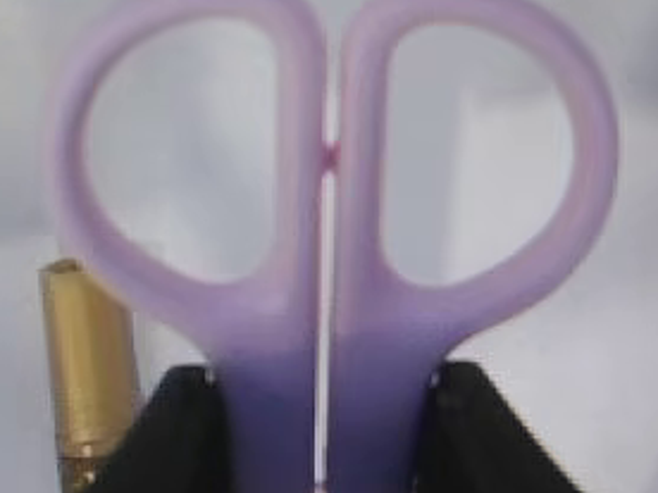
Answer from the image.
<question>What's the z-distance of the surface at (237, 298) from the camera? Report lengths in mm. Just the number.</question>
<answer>117</answer>
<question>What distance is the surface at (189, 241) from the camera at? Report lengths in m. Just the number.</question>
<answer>0.203</answer>
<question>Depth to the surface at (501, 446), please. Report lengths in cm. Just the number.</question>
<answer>9.9</answer>
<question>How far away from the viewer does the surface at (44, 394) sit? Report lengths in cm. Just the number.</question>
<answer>21.9</answer>
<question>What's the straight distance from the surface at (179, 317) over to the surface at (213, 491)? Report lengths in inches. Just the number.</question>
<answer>0.8</answer>
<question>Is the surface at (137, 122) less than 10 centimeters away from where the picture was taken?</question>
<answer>no</answer>
